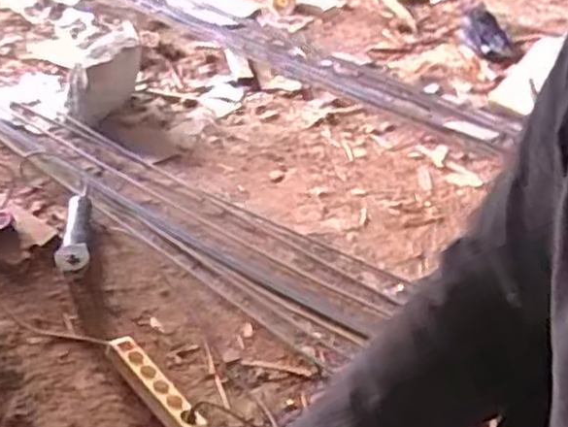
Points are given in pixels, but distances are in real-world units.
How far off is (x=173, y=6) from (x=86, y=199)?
962 millimetres

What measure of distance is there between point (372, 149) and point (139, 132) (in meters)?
0.63

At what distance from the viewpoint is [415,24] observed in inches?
94.52

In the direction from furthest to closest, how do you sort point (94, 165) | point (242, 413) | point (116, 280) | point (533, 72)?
point (533, 72) → point (94, 165) → point (116, 280) → point (242, 413)

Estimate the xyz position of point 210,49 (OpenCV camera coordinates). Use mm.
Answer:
(-227, -505, 2299)

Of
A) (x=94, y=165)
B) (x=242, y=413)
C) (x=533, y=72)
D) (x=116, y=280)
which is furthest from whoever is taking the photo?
(x=533, y=72)

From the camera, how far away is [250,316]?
1601 mm

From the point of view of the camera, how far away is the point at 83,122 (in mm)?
2010

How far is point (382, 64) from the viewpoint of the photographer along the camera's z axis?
227.3cm

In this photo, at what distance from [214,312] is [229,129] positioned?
62.7 cm

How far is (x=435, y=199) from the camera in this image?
1866 mm

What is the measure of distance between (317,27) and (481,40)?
50.3 centimetres

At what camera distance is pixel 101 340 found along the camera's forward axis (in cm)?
154.2

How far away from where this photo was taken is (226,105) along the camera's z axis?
2124mm

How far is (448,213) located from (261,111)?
611 mm

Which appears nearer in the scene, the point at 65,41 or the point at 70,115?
the point at 70,115

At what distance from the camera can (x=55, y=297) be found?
5.243 ft

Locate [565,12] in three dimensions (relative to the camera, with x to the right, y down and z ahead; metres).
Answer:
(0.887, -0.638, 2.464)

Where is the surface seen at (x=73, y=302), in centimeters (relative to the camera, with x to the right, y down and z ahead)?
(-45.5, 19.2, 159.6)

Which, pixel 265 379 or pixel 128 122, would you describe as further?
pixel 128 122

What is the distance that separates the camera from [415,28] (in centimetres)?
239.8

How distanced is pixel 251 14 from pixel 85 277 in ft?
3.89
